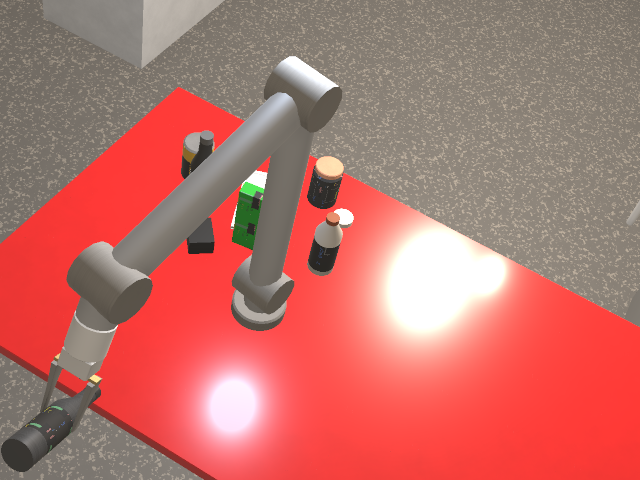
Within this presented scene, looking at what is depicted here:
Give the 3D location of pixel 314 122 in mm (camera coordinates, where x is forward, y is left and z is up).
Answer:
(1556, 9, 198)

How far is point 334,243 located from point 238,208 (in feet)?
0.751

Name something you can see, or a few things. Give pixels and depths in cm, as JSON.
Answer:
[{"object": "jar", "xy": [325, 182], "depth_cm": 219.1}, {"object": "bottle", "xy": [325, 245], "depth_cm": 205.1}]

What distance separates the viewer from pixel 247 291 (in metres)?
1.942

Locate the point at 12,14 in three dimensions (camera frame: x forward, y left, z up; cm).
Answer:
(360.7, 120.3, 88.2)

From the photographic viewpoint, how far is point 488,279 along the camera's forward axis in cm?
221.4

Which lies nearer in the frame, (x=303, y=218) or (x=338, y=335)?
(x=338, y=335)

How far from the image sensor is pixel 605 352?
2.131 meters

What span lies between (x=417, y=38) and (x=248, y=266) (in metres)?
2.287

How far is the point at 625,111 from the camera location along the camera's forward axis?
3.874 meters

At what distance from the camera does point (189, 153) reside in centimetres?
217.6

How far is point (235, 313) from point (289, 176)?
44.2 centimetres

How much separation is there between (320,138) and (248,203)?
4.762 ft

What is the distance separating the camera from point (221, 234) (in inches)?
85.16

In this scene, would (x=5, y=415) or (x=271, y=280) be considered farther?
(x=5, y=415)

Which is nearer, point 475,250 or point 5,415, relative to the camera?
point 475,250

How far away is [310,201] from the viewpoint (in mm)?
2262

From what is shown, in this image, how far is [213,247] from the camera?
6.912 ft
